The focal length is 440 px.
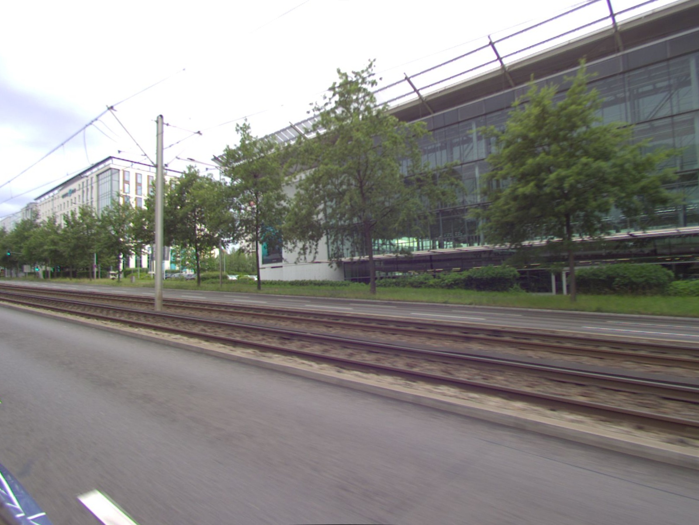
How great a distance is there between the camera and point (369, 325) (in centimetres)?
1283

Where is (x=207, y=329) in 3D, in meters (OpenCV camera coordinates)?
(-3.88, 1.77, 11.89)

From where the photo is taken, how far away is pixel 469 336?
10.6m

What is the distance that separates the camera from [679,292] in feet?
74.9

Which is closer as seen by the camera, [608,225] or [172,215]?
[608,225]

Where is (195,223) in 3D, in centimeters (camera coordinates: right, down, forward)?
(-1445, -356, 4078)

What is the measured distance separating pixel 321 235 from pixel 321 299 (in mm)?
4133

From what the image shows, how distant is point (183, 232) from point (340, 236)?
17.2m

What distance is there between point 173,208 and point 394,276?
23098 millimetres

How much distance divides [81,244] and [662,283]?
73826 mm

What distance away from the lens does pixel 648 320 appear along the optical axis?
52.5ft

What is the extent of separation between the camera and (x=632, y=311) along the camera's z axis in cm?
1778

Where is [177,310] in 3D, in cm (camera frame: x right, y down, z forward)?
(-685, 185, 1731)

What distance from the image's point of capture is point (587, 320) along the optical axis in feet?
52.0

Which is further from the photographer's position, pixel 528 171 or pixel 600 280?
pixel 600 280

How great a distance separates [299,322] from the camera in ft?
41.8

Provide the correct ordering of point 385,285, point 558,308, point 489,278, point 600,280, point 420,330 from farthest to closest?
point 385,285, point 489,278, point 600,280, point 558,308, point 420,330

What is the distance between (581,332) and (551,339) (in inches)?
95.1

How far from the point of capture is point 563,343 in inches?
364

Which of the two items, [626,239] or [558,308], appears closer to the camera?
[558,308]

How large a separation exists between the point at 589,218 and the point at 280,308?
15127 mm

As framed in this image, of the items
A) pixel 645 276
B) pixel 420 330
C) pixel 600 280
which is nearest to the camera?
pixel 420 330

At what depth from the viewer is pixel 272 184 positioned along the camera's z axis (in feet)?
115
